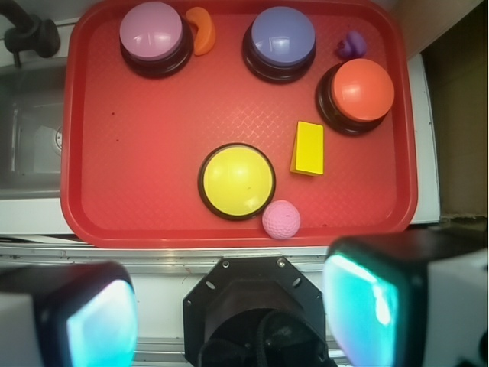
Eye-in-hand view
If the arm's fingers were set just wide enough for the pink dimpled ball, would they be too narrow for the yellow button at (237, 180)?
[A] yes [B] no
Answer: A
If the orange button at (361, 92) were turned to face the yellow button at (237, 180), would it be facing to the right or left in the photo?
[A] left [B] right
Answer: A
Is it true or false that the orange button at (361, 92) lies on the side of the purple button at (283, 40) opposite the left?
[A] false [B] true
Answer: B
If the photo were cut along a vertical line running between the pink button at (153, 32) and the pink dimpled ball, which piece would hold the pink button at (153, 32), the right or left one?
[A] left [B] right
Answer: A
